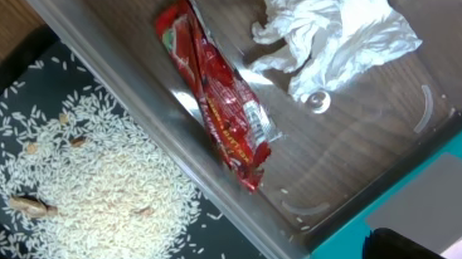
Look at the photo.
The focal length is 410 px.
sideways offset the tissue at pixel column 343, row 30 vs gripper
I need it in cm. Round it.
Something like 10 centimetres right.

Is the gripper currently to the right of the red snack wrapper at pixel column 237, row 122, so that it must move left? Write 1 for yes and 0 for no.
0

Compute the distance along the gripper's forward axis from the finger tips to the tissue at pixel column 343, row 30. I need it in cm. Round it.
17 centimetres forward.

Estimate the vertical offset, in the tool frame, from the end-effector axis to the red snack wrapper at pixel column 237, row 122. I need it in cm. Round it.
Move 7 centimetres down.

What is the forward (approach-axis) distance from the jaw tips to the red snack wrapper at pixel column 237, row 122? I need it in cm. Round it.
18 centimetres.

